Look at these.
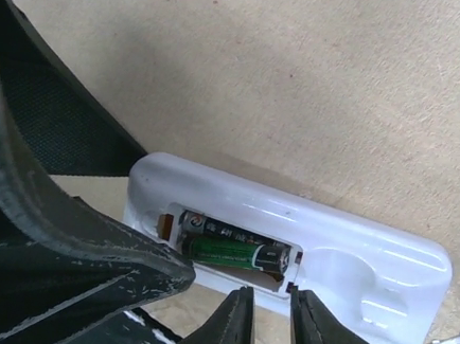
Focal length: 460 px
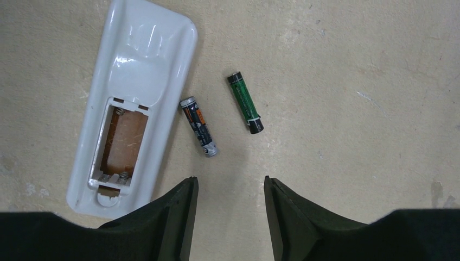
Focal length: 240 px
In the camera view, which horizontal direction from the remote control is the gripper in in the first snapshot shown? left
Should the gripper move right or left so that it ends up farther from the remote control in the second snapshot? right
